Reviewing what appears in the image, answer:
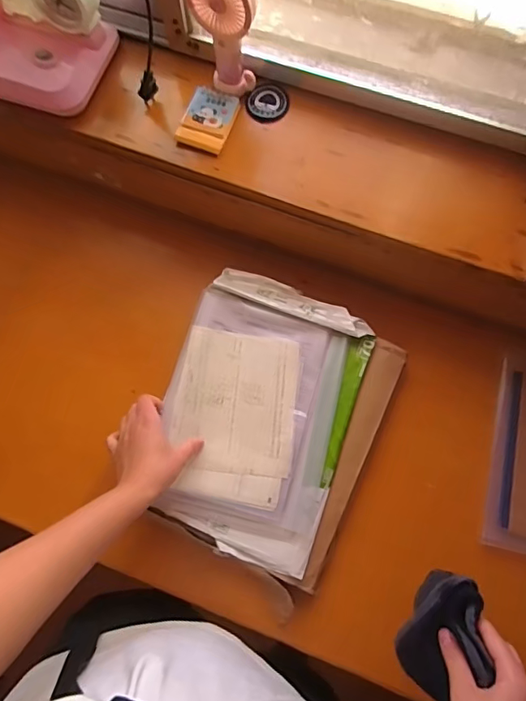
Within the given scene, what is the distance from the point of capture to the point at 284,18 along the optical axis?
0.743 metres

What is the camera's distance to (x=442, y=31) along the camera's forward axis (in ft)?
2.427

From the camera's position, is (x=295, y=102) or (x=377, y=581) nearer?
(x=377, y=581)

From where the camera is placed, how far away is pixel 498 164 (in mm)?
625

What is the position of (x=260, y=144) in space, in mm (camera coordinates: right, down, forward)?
(-4, -274, 642)

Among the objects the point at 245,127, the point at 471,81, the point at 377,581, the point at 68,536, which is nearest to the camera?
the point at 68,536

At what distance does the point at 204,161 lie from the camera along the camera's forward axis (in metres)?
0.641

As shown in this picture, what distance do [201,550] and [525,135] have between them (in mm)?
673

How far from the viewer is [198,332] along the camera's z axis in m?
0.645

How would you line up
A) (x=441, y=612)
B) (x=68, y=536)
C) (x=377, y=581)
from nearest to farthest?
(x=68, y=536) → (x=441, y=612) → (x=377, y=581)

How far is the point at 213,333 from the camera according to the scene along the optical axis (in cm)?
64.8

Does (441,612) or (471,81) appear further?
(471,81)

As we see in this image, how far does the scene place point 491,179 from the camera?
615 millimetres

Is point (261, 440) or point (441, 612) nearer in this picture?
point (441, 612)

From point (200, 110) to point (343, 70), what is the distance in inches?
7.62

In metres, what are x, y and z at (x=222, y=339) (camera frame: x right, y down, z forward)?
(-0.055, -0.015, 0.646)

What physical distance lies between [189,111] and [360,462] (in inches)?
20.27

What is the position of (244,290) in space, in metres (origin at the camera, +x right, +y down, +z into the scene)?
(-0.025, -0.083, 0.661)

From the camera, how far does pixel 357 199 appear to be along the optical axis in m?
0.619

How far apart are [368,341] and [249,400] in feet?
0.587

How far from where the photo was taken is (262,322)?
65.6 cm

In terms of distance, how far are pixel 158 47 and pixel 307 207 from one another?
313 millimetres

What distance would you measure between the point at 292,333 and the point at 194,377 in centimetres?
14.4
